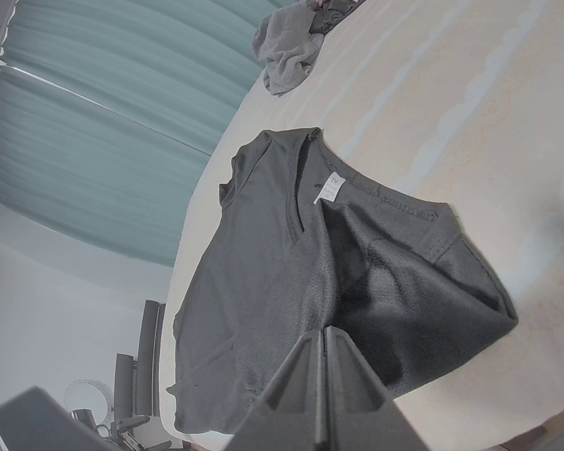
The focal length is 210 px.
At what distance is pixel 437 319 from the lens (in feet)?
0.227

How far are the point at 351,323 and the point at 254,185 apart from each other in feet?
0.828

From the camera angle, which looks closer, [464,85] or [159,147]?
[464,85]

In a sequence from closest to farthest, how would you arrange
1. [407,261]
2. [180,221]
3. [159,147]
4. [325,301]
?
[407,261], [325,301], [159,147], [180,221]

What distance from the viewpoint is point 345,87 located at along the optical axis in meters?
0.204

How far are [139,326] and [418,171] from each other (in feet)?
8.980

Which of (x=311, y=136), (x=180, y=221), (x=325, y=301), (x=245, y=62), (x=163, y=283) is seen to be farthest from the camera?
(x=163, y=283)

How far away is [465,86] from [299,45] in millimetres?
373

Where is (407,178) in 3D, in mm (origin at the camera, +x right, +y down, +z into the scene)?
(74, -28, 108)

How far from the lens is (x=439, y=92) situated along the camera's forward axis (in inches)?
3.90

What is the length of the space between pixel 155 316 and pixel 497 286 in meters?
2.597

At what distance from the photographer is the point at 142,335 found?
1792 mm

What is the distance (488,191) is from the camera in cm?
6.4

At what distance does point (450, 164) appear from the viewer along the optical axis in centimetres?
8.4

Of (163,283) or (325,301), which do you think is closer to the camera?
(325,301)

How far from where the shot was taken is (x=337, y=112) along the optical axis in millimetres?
200

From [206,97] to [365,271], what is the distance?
5.679 feet

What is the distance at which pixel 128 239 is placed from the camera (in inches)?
86.03

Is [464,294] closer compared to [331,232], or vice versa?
[464,294]

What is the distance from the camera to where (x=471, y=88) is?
78 millimetres

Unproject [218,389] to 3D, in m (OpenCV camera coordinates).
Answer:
(-0.082, 0.192, 0.208)

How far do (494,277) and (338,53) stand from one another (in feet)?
1.154

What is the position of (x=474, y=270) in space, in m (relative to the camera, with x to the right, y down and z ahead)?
(0.076, 0.018, 0.061)
